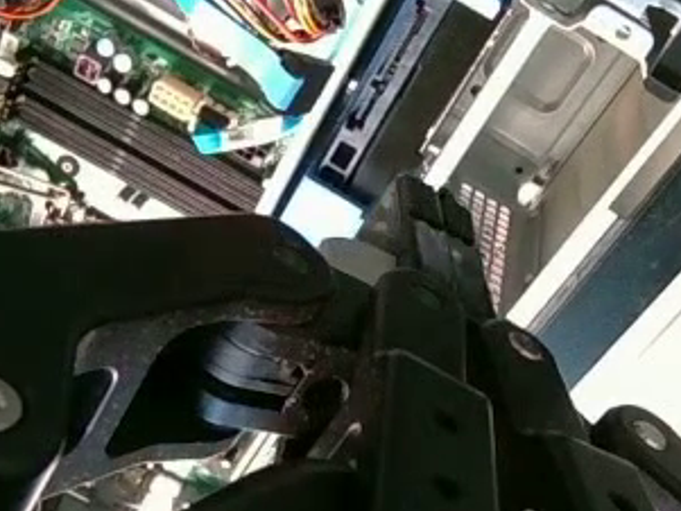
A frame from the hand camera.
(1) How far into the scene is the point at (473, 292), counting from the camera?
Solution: 143 millimetres from the camera.
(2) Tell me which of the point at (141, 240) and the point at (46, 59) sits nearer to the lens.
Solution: the point at (141, 240)
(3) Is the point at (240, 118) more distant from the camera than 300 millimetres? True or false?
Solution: true
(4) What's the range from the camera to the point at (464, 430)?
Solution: 93 millimetres or so.
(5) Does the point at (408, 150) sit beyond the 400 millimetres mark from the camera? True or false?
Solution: false
